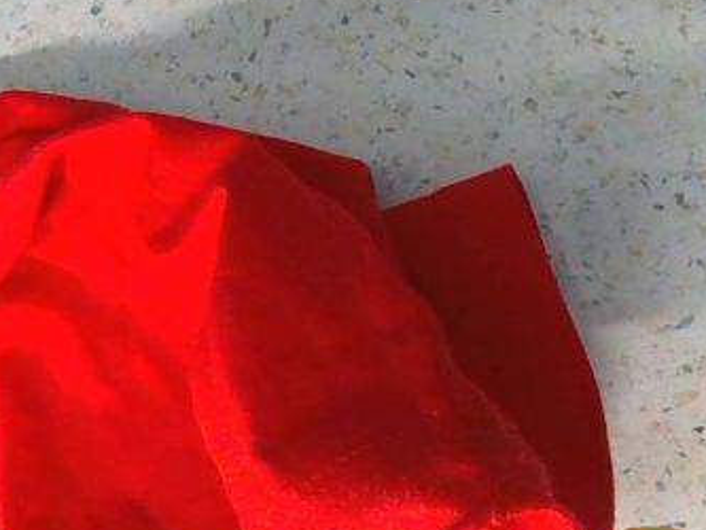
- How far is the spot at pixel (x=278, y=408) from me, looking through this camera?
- 5.3 inches
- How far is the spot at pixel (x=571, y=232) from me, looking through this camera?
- 7.8 inches
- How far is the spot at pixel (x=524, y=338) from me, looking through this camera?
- 7.5 inches
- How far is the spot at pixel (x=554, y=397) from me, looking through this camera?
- 7.4 inches
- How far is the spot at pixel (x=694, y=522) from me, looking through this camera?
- 7.5 inches
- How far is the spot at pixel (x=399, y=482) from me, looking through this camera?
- 4.7 inches
